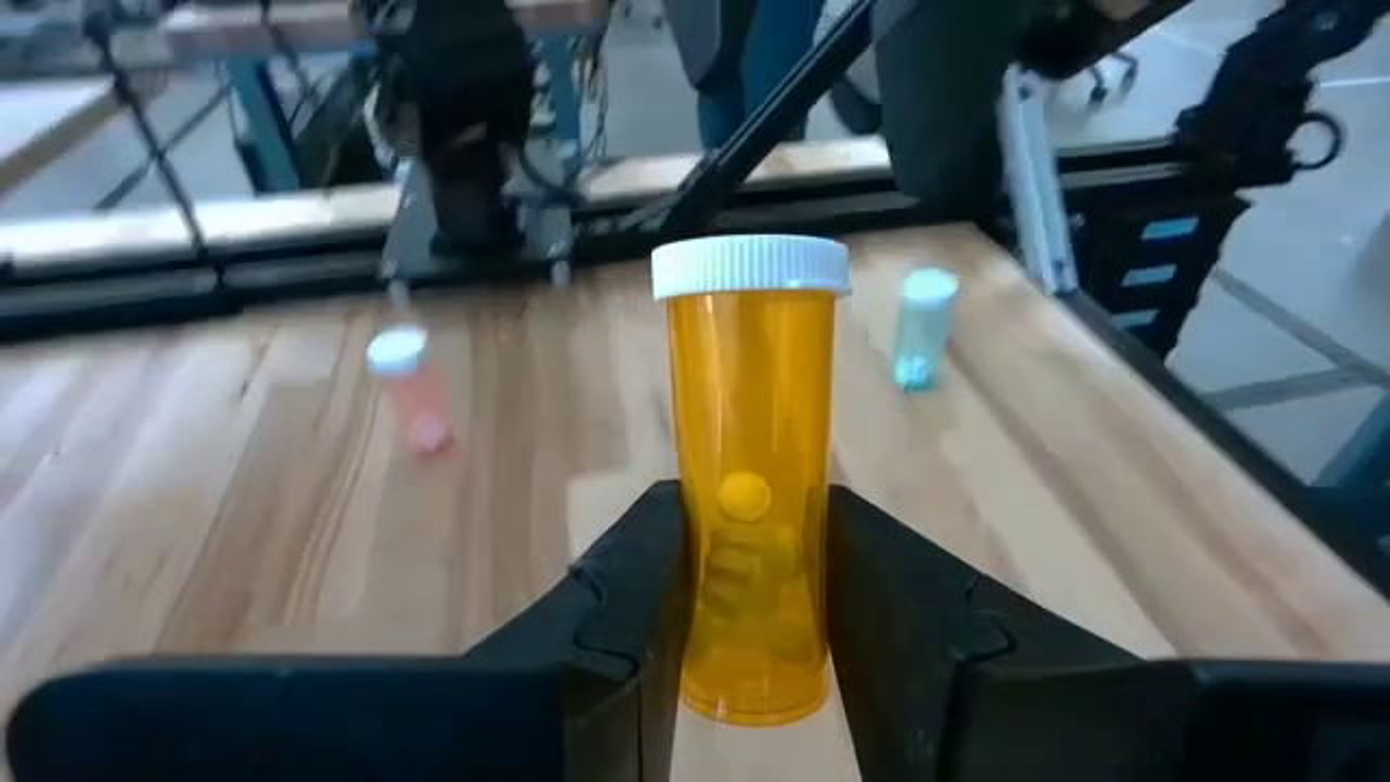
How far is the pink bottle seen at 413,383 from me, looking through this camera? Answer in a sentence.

In this image, the depth of the pink bottle seen at 413,383 is roughly 32 cm.

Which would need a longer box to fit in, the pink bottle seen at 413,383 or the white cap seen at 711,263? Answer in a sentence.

By real-world size, the winner out of the pink bottle seen at 413,383 and the white cap seen at 711,263 is the pink bottle.

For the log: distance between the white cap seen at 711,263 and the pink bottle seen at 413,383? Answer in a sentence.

The pink bottle seen at 413,383 lies at a distance from the white cap seen at 711,263 of about 27 cm.

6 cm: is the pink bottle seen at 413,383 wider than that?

Nope.

